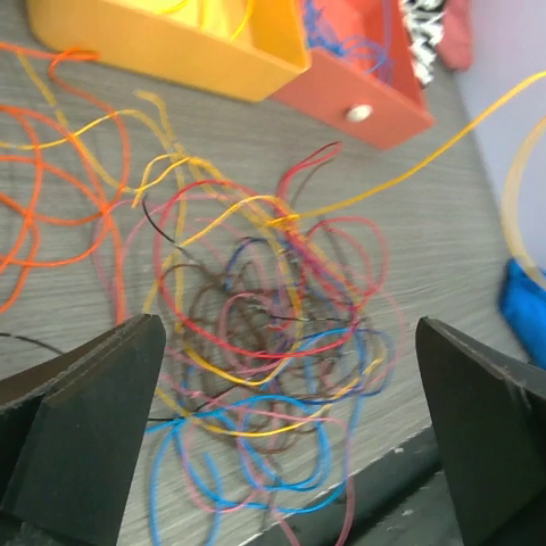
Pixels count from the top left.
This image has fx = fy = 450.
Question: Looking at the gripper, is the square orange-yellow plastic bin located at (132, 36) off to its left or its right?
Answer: left

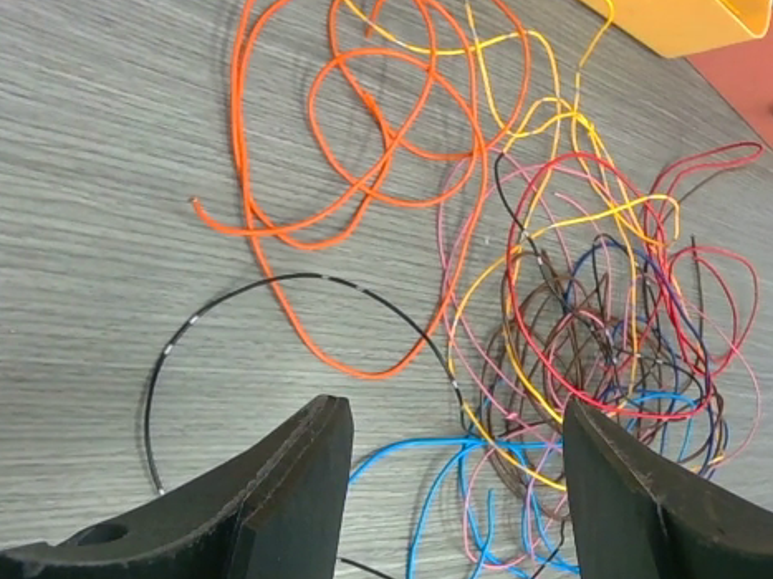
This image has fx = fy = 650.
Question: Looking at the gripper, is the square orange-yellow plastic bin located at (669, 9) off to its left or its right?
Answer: right

